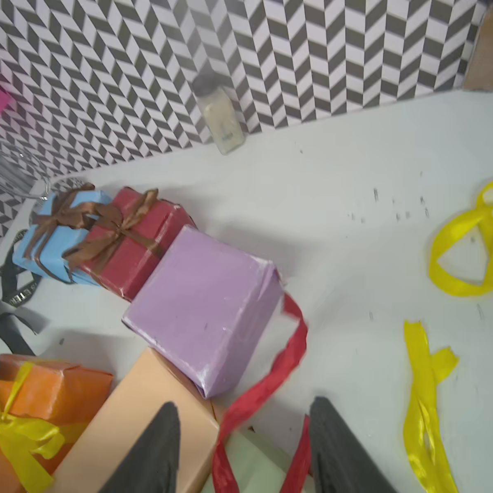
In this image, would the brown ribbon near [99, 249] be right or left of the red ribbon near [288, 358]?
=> left
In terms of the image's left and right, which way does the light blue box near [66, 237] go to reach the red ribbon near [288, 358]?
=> right
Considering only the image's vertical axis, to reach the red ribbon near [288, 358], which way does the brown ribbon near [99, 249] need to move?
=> down
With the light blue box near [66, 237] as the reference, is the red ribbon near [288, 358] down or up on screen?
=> down
